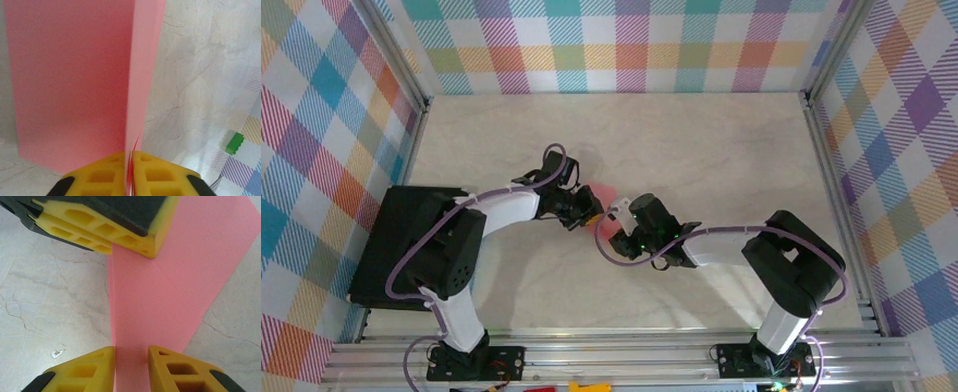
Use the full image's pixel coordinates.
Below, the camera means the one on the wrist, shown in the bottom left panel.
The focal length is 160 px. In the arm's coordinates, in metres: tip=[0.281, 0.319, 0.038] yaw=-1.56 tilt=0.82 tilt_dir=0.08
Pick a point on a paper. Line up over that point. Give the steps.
Paper: at (163, 298)
Going straight down, the gripper lands at: (132, 355)
Offset right in the picture ≈ 0.022 m
Offset up in the picture ≈ 0.037 m
Picture right, in the arm's axes = (cos(yaw), sin(yaw)) = (cos(-1.56), sin(-1.56)) = (0.011, -1.000)
Picture up, in the arm's axes = (-sin(yaw), cos(yaw)) = (1.000, 0.011)
Move = offset right × picture right + offset up × picture up = 0.022 × (0.011, -1.000) + 0.037 × (1.000, 0.011) = (0.037, -0.022) m
New position = tip + move = (0.281, 0.319) + (0.037, -0.022) = (0.318, 0.297) m
Distance to move = √(0.037² + (-0.022)²) = 0.043 m
Already lined up (within 0.02 m)? 0.043 ≥ 0.02, so no
